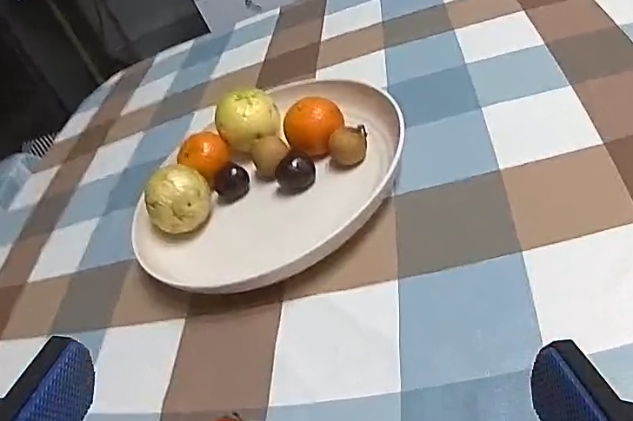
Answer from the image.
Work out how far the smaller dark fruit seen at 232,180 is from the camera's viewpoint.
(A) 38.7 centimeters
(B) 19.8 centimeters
(A) 38.7 centimeters
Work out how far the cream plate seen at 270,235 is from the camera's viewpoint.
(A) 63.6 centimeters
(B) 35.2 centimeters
(B) 35.2 centimeters
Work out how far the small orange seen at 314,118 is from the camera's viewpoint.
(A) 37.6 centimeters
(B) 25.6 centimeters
(A) 37.6 centimeters
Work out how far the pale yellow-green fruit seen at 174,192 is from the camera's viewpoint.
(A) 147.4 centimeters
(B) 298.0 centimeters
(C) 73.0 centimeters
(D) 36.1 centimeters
(D) 36.1 centimeters
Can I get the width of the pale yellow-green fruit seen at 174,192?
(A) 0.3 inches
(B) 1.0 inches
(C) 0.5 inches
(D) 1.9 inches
(D) 1.9 inches
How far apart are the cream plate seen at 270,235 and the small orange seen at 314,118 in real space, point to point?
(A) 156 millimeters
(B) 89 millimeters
(B) 89 millimeters
